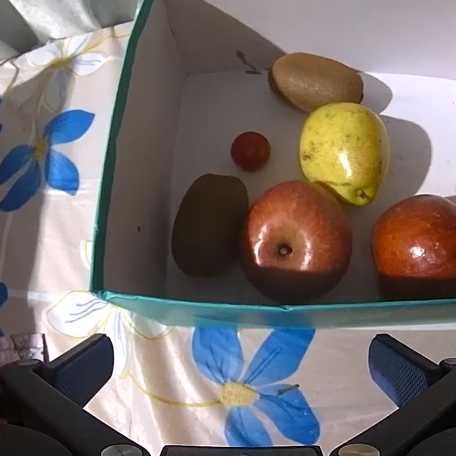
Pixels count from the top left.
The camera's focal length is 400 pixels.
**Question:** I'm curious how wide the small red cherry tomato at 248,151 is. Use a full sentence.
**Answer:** The small red cherry tomato at 248,151 is roughly 3 centimeters across.

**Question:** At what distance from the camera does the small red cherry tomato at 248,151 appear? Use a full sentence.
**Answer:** From where the picture was taken, the small red cherry tomato at 248,151 is about 27 centimeters away.

